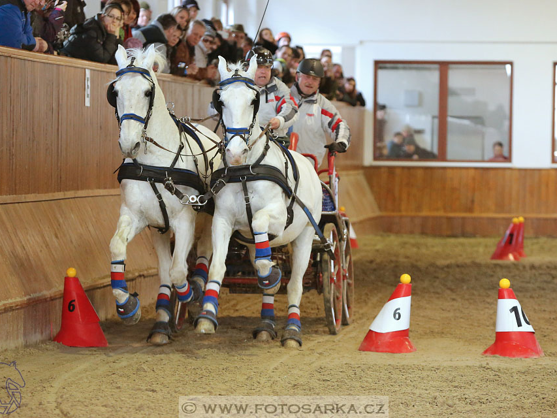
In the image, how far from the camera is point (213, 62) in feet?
64.8

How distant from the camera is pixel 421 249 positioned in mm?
27506

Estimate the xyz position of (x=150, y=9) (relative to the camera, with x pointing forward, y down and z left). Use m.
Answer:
(22.52, -3.07, 1.97)

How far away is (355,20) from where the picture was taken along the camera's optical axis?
34.8 metres

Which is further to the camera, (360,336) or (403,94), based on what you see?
(403,94)

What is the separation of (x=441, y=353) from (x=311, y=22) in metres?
24.6

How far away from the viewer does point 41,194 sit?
41.6ft

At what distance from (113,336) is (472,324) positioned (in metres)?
3.71

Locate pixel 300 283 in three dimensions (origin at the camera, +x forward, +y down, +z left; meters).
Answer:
(12.38, 0.63, -0.18)

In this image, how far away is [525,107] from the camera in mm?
34384

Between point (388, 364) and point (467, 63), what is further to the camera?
point (467, 63)

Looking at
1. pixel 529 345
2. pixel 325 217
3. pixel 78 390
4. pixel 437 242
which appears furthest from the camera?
pixel 437 242

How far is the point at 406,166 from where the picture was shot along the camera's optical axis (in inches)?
1363

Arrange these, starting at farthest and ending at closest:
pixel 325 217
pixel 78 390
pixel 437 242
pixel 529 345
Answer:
pixel 437 242
pixel 325 217
pixel 529 345
pixel 78 390

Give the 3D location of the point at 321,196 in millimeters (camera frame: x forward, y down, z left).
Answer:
(12483, -103, -368)

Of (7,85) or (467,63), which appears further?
(467,63)

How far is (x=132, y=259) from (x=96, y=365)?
463 cm

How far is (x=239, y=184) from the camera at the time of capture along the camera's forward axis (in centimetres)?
1043

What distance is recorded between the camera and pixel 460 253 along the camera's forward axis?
26597mm

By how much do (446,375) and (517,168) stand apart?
81.4ft

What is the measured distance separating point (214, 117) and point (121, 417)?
5.73 metres

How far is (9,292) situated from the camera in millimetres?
10922

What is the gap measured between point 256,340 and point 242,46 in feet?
38.0
